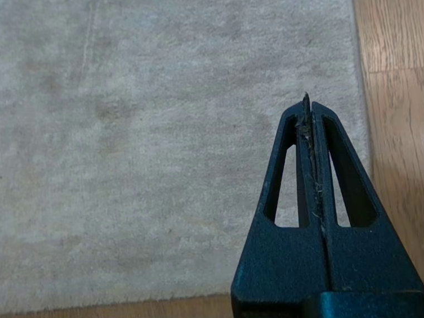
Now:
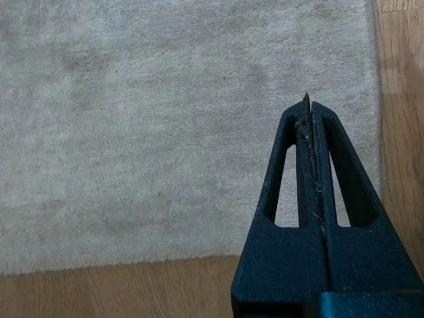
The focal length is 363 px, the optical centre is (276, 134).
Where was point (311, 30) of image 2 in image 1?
[309, 86]
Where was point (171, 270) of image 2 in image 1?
[175, 308]
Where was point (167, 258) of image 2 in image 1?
[172, 295]
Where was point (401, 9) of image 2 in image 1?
[384, 70]
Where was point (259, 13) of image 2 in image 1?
[265, 72]
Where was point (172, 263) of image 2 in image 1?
[177, 301]
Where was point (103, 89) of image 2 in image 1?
[128, 134]
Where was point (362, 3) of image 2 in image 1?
[351, 64]
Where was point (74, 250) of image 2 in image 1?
[84, 287]
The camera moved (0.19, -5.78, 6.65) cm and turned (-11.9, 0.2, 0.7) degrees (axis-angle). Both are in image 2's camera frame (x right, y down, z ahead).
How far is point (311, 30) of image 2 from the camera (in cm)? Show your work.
In image 1: (309, 86)
Lens distortion: small
Without the rotation = (309, 86) rotated by (11.9, -0.2, -0.7) degrees = (308, 6)
Shift in y = 6 - 30 = -24 px
Pixels from centre = 6 - 134 = -128 px
Depth = (focal length × move down - pixels from centre × move ahead) / shift = (363 × (-5.78) - (-128) × 6.65) / (-24) = (-2098.14 - (-851.2)) / (-24) = -1246.94 / (-24) = 52.0 cm
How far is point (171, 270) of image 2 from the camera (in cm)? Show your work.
In image 1: (175, 308)
Lens distortion: small
Without the rotation = (175, 308) rotated by (11.9, -0.2, -0.7) degrees = (183, 224)
Shift in y = 224 - 270 = -46 px
Pixels from centre = 224 - 134 = 90 px
Depth = (focal length × move down - pixels from centre × move ahead) / shift = (363 × (-5.78) - 90 × 6.65) / (-46) = (-2098.14 - 598.5) / (-46) = -2696.64 / (-46) = 58.6 cm
